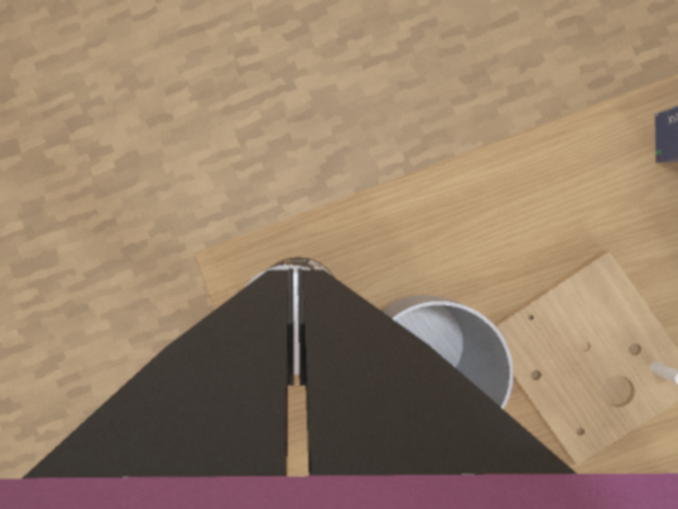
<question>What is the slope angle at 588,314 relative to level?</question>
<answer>approx. 0°</answer>
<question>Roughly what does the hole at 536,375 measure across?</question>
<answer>approx. 0.3 inches</answer>
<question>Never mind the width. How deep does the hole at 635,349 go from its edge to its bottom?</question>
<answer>approx. 0.2 inches</answer>
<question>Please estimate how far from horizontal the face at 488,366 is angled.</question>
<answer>approx. 87°</answer>
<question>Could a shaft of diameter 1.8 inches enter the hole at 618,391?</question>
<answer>nope</answer>
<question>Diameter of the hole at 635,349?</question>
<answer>approx. 0.4 inches</answer>
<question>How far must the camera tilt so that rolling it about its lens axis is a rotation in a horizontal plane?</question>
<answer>approx. 2°</answer>
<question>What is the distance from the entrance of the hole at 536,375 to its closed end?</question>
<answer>approx. 0.3 inches</answer>
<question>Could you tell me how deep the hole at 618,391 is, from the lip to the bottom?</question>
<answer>approx. 0.3 inches</answer>
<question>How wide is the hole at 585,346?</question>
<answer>approx. 0.3 inches</answer>
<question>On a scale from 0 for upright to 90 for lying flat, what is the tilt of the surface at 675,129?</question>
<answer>approx. 0°</answer>
